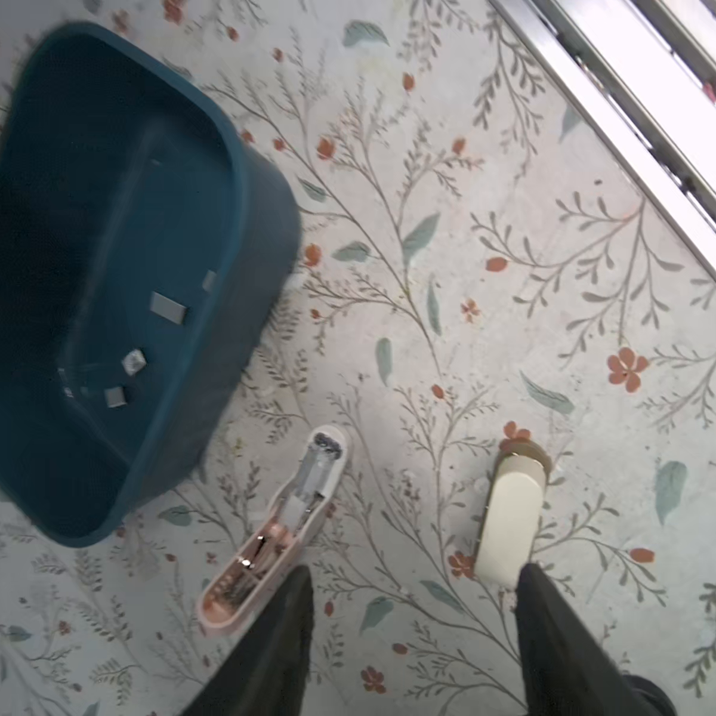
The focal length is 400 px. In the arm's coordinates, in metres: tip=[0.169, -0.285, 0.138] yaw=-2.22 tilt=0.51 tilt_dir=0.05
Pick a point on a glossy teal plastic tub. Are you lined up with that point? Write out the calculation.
Glossy teal plastic tub: pixel (131, 197)
Spot straight below the gripper: (490, 437)
Offset right in the picture: about -0.243 m
Offset up in the picture: about 0.138 m
Picture right, in the arm's axes = (cos(yaw), sin(yaw)) = (cos(-2.22), sin(-2.22)) = (-0.605, -0.797)
Picture up, in the arm's axes = (-sin(yaw), cos(yaw)) = (0.797, -0.605)
Move = offset right * picture right + offset up * picture up = -0.243 * (-0.605, -0.797) + 0.138 * (0.797, -0.605) = (0.257, 0.110) m
Target = tip + move = (0.169, -0.285) + (0.257, 0.110) = (0.426, -0.175) m
Distance to move = sqrt(0.257^2 + 0.110^2) = 0.280 m
Lined up (within 0.02 m)? 0.280 >= 0.02, so no
